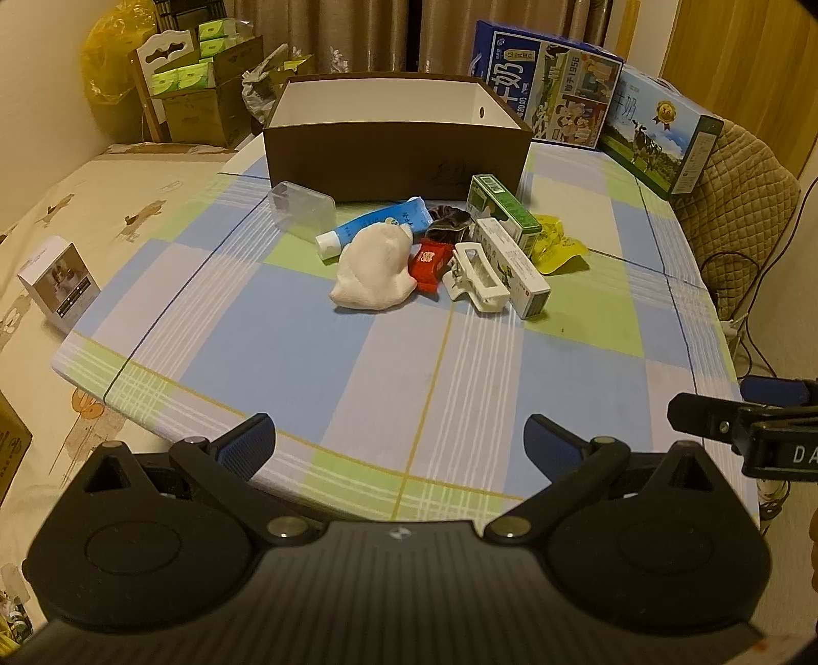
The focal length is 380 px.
Estimate where the blue tube is relative to the camera in 3D, returning x, y, z in meters with axes x right, y down, z forward.
(0.016, -0.134, 0.447)

